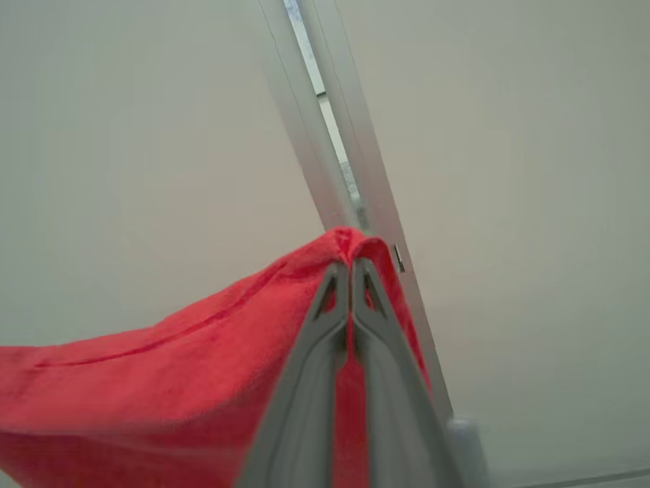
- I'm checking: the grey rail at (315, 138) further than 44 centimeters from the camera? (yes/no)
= no
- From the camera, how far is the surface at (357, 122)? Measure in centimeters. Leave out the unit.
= 31.6
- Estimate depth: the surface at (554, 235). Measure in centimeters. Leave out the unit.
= 32.5
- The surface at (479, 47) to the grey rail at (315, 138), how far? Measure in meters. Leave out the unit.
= 0.163
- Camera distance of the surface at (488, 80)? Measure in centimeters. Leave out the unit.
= 29.1
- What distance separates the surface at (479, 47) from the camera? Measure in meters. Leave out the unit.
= 0.281
